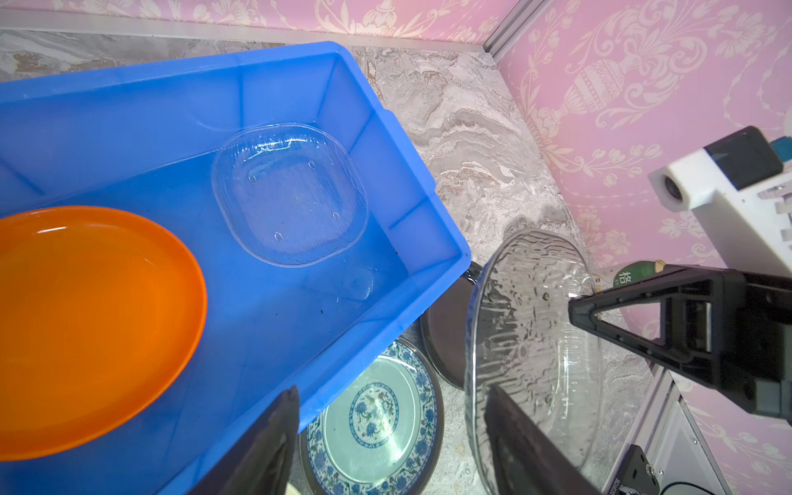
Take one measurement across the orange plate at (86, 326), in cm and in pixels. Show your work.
Actual span ≈ 14.5 cm
Edges: (103, 208), (103, 434)
Span in the image = 434 − 208 = 226 px
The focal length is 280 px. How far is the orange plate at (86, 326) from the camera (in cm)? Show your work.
Depth = focal length × actual span ÷ span in the image = 280 × 14.5 ÷ 226 = 18.0 cm
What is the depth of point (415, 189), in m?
0.275
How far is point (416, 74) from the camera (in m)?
0.468
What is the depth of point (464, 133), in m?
0.482
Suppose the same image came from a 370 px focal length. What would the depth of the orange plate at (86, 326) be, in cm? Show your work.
Depth = focal length × actual span ÷ span in the image = 370 × 14.5 ÷ 226 = 23.7 cm
